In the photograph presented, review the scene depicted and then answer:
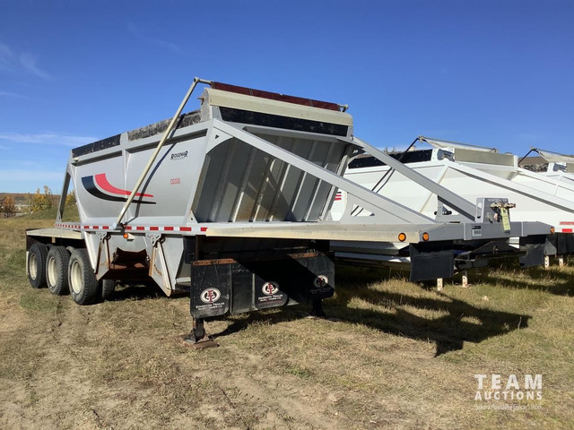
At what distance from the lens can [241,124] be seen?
17.7ft

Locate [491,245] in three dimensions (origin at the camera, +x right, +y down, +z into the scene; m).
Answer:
(1.74, 0.26, 4.25)

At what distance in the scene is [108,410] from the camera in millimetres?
3844

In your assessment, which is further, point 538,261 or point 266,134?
point 266,134

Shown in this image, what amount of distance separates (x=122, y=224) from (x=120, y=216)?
0.44 meters

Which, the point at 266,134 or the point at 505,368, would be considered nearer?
the point at 505,368

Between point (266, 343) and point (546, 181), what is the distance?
21.5ft

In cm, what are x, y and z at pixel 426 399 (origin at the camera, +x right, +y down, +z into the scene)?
(110, 145, 394)

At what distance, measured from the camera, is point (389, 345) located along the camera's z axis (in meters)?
5.43

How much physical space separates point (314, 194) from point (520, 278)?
4.78 m

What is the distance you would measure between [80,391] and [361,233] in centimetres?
274

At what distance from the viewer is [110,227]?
6.90 m

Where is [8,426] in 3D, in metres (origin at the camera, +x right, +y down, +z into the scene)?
(-2.01, 1.53, 3.62)

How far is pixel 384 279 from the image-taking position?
31.2 ft

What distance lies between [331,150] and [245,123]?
4.56ft

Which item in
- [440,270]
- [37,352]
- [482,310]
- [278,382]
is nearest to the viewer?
[440,270]

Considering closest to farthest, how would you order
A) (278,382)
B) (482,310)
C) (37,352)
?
(278,382), (37,352), (482,310)

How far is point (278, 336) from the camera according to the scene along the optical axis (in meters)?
5.79

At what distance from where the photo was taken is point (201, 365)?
192 inches

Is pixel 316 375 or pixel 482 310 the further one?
pixel 482 310

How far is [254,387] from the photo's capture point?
14.1 feet

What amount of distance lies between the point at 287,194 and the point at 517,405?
3408 mm

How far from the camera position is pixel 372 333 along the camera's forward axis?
19.3ft
